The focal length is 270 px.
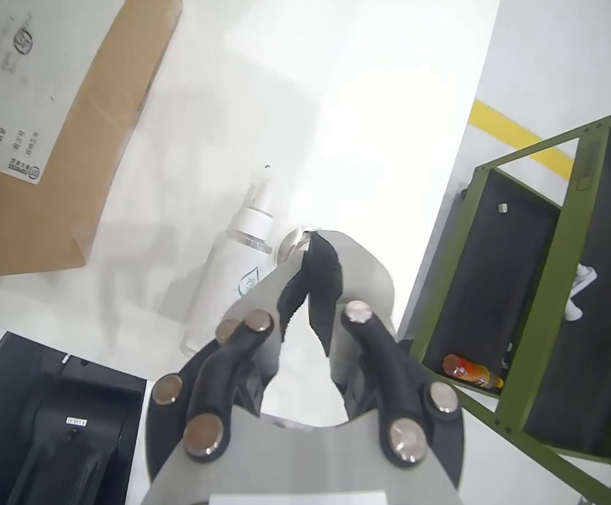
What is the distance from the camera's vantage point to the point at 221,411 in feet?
0.201

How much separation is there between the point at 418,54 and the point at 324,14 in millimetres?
98

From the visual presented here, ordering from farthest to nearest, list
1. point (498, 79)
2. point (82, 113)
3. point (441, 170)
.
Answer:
point (498, 79) → point (441, 170) → point (82, 113)

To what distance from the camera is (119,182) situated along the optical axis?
21.7 cm

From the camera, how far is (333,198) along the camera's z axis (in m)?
0.242

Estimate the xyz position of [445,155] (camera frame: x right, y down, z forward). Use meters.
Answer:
(0.136, -0.095, 0.258)

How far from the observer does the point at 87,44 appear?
0.465 ft

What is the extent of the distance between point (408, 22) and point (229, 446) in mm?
352

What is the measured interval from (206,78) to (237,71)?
0.028 m

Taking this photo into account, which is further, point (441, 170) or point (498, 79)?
point (498, 79)

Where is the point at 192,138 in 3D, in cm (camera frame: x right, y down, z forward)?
(-9.7, -9.5, 22.6)

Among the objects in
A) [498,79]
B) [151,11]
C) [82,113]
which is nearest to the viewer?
[82,113]

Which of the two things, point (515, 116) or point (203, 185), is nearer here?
point (203, 185)

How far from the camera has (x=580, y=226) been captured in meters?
0.480

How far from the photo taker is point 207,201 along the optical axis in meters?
0.227

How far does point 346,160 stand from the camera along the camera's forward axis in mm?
244

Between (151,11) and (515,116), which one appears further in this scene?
(515,116)

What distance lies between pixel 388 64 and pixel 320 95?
0.076 meters

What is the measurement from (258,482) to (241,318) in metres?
0.047

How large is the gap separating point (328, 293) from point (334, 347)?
25mm

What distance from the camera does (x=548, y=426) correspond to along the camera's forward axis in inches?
19.42

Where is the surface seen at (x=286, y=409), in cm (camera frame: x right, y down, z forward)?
(-1.9, 14.0, 23.5)

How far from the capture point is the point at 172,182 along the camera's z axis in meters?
0.223
